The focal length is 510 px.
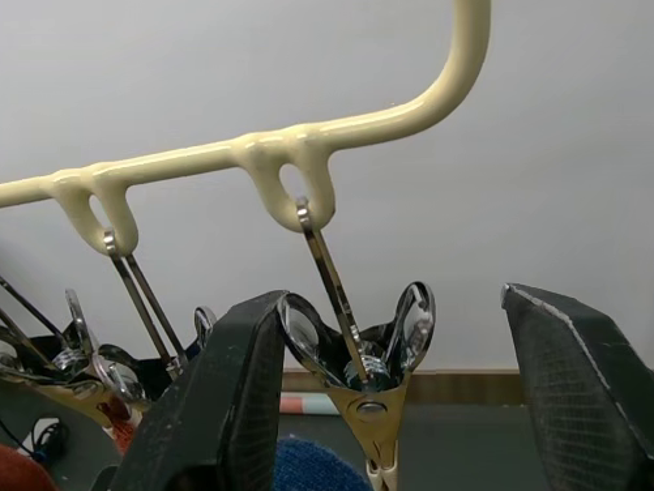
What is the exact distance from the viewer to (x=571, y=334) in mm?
75

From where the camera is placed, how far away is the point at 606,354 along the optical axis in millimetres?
69

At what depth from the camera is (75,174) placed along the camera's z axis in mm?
167

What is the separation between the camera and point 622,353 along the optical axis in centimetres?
7.0

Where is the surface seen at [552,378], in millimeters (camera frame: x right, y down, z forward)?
(37, 22, 81)

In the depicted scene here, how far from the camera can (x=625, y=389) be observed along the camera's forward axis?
0.210 ft

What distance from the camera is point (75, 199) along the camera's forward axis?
0.17m

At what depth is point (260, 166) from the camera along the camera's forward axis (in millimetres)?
146

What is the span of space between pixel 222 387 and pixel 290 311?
4.9 cm

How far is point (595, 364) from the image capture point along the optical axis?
0.223ft

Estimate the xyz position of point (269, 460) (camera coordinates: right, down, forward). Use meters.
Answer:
(-0.009, 0.034, 0.081)

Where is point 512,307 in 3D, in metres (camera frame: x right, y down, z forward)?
(0.038, 0.013, 0.103)

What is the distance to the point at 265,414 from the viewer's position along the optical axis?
3.10 inches
